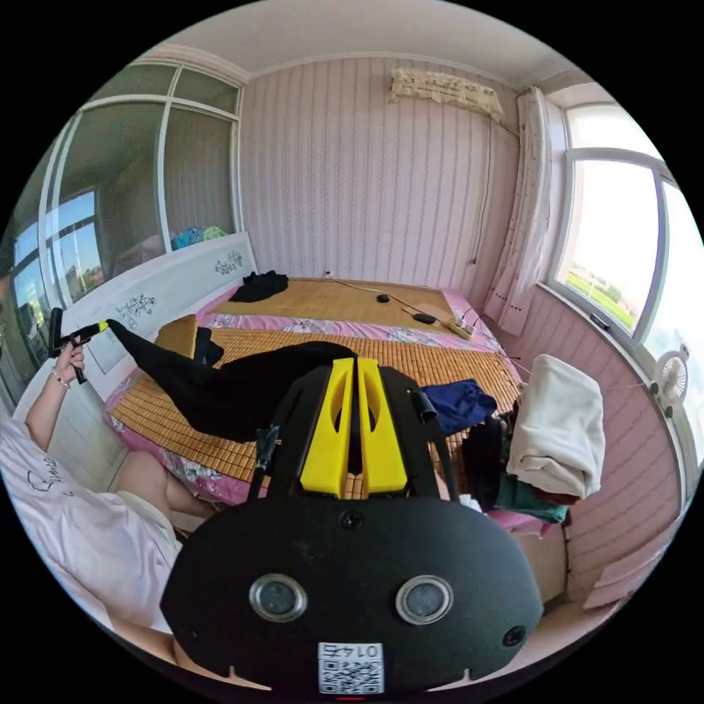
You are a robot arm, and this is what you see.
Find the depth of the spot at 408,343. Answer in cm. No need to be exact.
The spot at 408,343 has a depth from the camera of 119cm.
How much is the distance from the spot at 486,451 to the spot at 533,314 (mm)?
distance from the spot at 486,451 to the spot at 533,314 is roughly 1703mm
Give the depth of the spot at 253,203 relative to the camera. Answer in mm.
From the lens, the spot at 253,203 is about 1697mm away.
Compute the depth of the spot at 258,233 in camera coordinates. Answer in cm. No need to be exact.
Relative to the camera, the spot at 258,233 sits at a depth of 192cm.
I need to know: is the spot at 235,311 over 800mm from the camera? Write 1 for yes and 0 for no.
1
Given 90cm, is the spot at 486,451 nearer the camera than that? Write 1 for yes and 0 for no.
1
